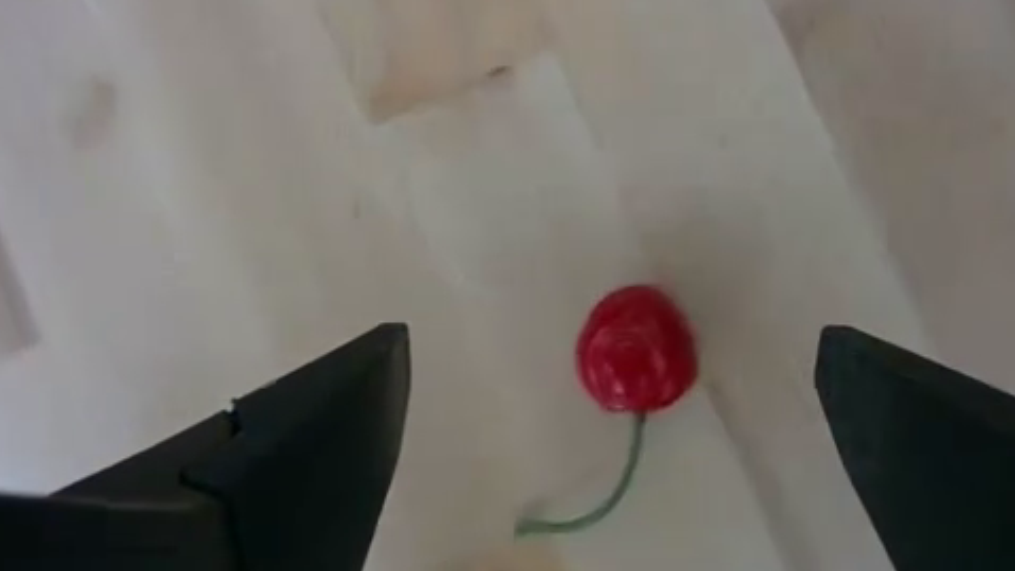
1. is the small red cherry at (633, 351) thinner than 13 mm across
No.
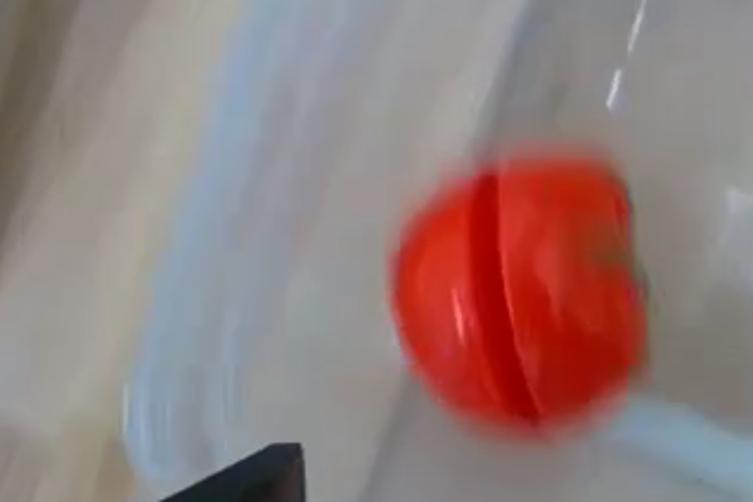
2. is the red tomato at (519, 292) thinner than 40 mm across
No.
